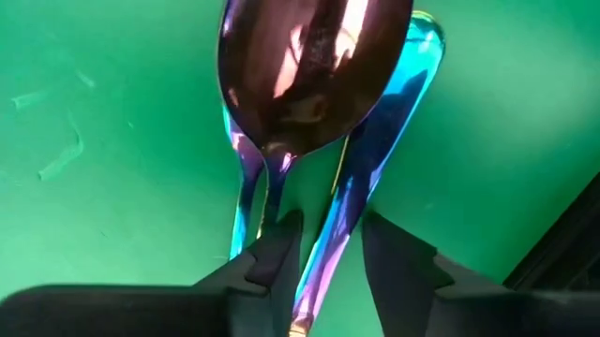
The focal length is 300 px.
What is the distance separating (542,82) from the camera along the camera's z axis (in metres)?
0.084

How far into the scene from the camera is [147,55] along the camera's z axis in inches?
3.02

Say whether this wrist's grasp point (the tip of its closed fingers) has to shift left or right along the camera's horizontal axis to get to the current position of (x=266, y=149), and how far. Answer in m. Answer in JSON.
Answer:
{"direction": "left", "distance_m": 0.020}

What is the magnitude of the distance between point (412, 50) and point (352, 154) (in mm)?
32

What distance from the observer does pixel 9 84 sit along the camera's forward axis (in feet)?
0.257

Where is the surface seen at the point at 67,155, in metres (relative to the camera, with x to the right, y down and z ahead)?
(-0.068, -0.004, 0.087)

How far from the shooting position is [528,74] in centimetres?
8.3

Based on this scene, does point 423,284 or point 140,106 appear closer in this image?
point 423,284

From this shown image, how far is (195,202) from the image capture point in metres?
0.095

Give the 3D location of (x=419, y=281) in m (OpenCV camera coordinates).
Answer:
(0.025, 0.023, 0.064)

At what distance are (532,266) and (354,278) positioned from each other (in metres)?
0.067

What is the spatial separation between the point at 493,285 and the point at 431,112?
4.8cm

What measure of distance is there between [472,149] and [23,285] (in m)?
0.159

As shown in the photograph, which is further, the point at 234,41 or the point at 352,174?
the point at 352,174

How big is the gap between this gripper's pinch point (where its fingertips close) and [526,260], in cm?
7.5

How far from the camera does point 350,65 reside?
0.072 m

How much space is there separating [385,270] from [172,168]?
0.067 meters

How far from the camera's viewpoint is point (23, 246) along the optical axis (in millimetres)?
100

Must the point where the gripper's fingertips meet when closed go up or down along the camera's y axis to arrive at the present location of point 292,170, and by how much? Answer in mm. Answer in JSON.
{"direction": "up", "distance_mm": 18}

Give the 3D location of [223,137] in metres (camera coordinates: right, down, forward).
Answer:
(-0.022, -0.009, 0.086)

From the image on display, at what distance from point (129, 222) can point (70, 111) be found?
37 millimetres

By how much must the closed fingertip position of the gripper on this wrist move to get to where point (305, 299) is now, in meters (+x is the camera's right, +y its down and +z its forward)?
(-0.009, 0.029, 0.002)

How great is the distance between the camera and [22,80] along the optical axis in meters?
0.078

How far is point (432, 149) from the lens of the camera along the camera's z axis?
9.2cm
